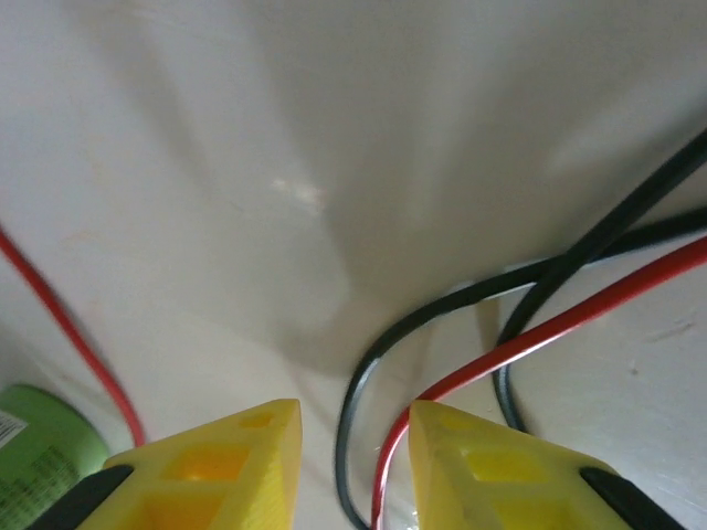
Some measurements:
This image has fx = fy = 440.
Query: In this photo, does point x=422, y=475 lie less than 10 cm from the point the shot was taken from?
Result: yes
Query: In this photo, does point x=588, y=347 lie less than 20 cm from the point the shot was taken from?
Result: yes
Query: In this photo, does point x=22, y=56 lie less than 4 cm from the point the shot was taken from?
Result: no
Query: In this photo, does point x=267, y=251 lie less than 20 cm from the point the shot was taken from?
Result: yes
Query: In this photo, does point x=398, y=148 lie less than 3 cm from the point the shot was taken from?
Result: no
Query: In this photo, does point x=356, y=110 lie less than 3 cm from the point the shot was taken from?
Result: no
